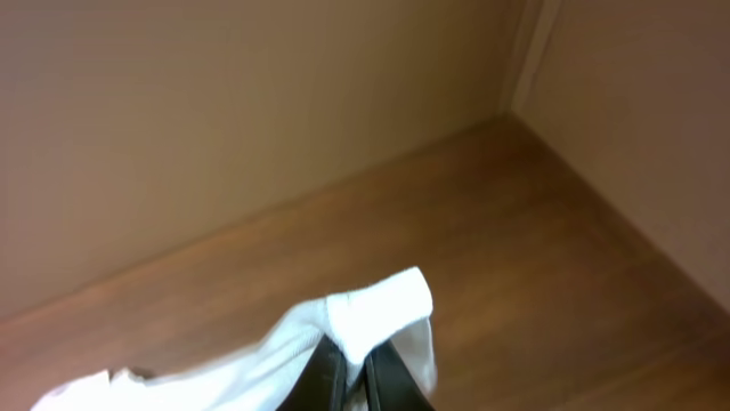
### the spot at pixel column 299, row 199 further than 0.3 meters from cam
Yes

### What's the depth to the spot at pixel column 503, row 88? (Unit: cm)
74.2

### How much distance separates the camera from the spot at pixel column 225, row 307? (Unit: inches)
25.3

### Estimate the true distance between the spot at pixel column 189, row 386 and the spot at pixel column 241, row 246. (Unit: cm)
25.1

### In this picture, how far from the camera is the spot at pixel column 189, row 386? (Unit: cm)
56.2

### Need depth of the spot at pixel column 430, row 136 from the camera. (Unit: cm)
76.7

